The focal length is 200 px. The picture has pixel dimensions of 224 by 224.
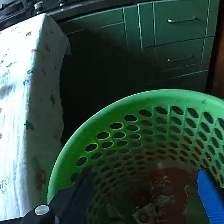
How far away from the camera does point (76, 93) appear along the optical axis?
0.93m

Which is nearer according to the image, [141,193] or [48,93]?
[141,193]

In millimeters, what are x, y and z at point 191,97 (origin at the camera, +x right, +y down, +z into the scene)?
(107, -20, 255)

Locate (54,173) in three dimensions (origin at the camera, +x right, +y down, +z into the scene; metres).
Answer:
(-0.067, 0.067, 0.210)

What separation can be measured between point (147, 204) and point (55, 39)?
0.52 meters

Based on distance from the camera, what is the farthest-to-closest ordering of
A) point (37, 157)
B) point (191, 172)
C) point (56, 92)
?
point (56, 92)
point (191, 172)
point (37, 157)

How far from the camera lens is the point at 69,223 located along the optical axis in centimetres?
7.5

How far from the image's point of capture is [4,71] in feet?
1.23

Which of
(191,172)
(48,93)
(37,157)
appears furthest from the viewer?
(48,93)

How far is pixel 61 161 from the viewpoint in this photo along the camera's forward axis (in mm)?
221

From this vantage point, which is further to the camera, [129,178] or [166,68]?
[166,68]

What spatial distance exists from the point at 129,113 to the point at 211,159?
0.518 ft

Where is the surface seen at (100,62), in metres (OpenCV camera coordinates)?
(-0.054, -0.212, 0.843)

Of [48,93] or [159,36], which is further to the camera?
[159,36]

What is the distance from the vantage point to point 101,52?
0.81 m

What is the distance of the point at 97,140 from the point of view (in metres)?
0.27

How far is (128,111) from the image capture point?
27.2 centimetres

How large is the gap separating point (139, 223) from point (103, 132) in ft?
0.62

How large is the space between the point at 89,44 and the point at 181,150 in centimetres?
59.5

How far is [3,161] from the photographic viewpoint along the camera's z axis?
0.22 meters

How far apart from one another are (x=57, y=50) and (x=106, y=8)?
0.900 feet

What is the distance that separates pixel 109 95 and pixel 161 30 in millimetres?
405

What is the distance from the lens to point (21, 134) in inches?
9.55
